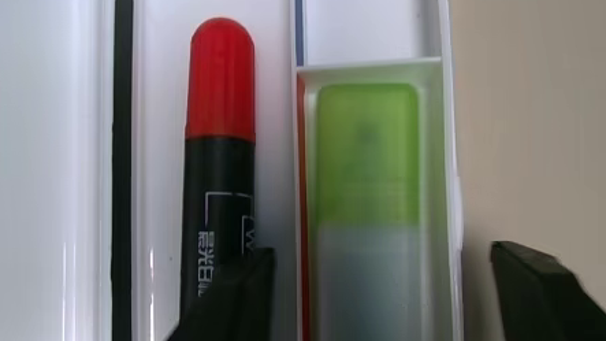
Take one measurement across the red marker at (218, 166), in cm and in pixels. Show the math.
Real span ≈ 1.7 cm
Edge pixels: (185, 166), (253, 168)
Span in pixels = √((253 - 185)² + (168 - 166)²) = 68 px
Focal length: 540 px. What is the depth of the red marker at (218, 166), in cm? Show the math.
Distance = focal length × real span / span in pixels = 540 × 1.7 / 68 = 13.5 cm
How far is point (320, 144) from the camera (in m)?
0.133
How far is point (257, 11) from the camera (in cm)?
14.2
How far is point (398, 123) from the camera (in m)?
0.131
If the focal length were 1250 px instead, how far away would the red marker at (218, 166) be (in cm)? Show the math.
Distance = focal length × real span / span in pixels = 1250 × 1.7 / 68 = 31.2 cm
